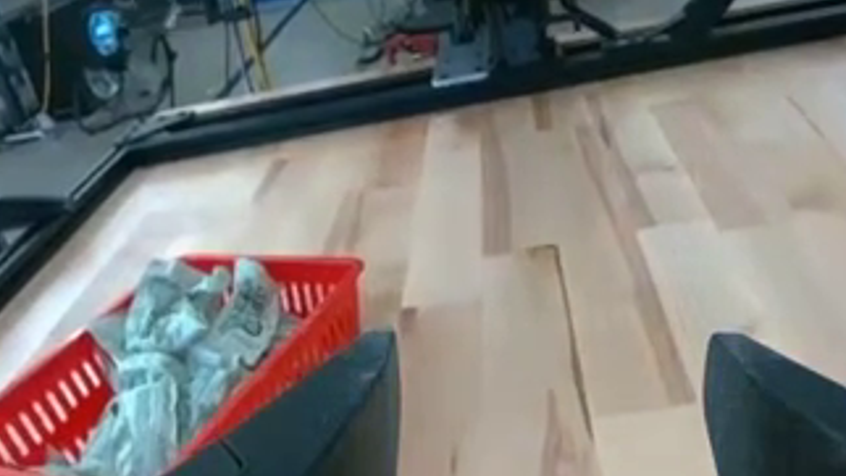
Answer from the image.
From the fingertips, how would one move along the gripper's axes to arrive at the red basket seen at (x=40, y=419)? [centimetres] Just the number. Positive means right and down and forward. -18.1, +13.0, +18.6
